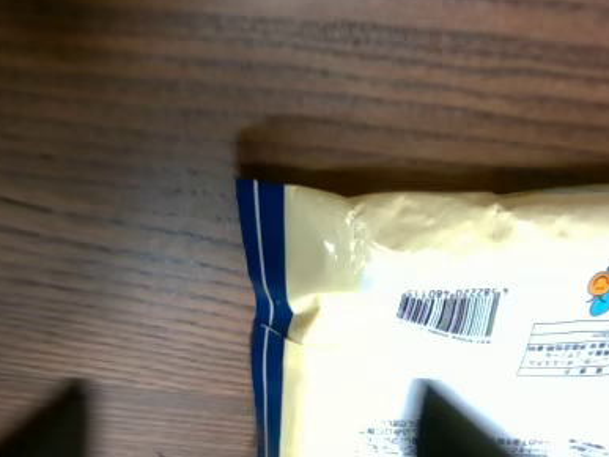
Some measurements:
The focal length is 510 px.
[INFO] the spot at 269,38 camera distance (mm): 121
[INFO] camera proximity the spot at 279,383 vs the spot at 409,46: spot at 409,46
[INFO] depth to the spot at 531,49 (mm): 136
